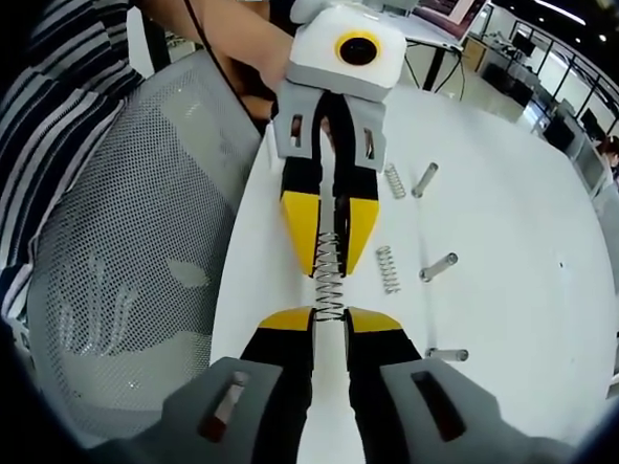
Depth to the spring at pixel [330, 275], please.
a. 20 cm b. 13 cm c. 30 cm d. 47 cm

b

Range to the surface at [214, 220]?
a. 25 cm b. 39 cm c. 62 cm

a

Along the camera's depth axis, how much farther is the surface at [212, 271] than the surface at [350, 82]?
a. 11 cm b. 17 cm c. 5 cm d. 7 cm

a

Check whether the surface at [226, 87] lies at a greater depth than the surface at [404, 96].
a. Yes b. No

b

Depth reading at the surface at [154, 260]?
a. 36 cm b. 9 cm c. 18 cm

c

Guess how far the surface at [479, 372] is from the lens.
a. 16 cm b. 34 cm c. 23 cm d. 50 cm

a

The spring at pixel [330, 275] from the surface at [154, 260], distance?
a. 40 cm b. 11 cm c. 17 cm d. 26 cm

c

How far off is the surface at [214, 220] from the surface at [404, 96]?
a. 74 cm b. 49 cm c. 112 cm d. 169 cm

b

